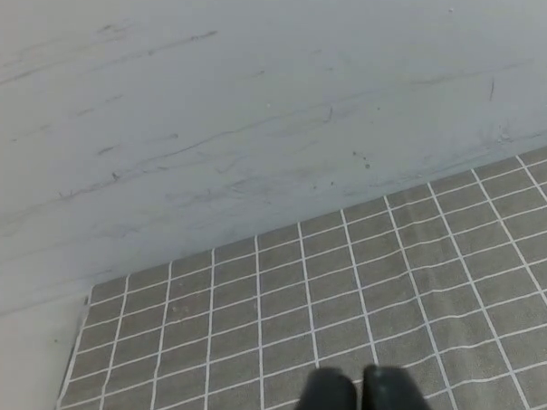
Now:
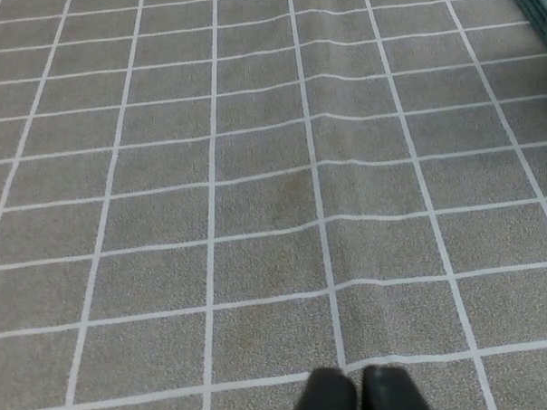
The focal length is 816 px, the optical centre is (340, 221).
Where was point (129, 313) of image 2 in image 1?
out of view
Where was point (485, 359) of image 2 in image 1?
out of view
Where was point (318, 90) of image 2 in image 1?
out of view
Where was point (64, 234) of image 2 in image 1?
out of view
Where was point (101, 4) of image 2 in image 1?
[286, 361]
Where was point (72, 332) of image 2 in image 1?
out of view
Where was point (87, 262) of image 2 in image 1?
out of view
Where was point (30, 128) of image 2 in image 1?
out of view
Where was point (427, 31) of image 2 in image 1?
out of view
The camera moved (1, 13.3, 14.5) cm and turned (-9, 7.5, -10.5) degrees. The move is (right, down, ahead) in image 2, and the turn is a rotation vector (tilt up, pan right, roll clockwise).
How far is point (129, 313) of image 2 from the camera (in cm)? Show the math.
In image 1: out of view, so can't triangulate
Depth ≈ 31.5 cm
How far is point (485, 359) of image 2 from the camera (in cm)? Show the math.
In image 1: out of view, so can't triangulate
Depth ≈ 28.5 cm
